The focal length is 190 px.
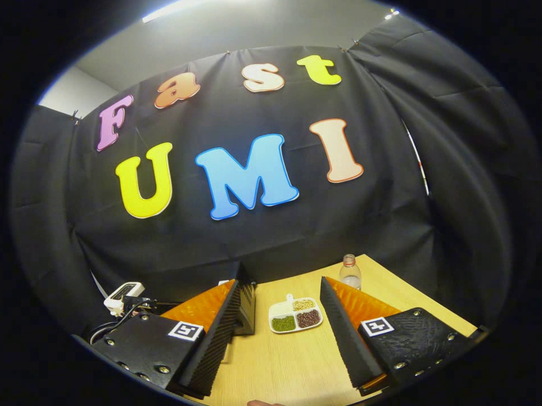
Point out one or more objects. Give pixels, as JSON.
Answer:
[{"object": "water bottle", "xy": [349, 274]}]

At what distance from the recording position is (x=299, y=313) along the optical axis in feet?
1.454

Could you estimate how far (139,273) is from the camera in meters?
0.633

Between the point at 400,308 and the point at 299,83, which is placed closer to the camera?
the point at 400,308

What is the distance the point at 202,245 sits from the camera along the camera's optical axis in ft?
2.229

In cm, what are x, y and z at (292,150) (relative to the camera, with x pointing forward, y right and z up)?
(68.8, 8.5, 23.8)

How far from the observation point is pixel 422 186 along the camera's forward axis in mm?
686

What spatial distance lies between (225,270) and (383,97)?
1.189 meters

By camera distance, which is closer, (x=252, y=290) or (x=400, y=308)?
(x=400, y=308)

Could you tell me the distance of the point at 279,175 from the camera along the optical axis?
68.2 centimetres

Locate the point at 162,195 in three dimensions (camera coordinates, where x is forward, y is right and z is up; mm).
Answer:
(650, -444, 35)

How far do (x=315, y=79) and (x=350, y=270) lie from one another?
3.125ft

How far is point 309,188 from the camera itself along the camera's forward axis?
0.697m

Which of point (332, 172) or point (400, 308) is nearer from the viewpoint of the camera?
point (400, 308)

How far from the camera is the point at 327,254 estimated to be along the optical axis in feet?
2.358

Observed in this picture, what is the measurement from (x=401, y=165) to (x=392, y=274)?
0.569 metres

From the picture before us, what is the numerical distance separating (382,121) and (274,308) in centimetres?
102.3

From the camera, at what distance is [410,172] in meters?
0.687
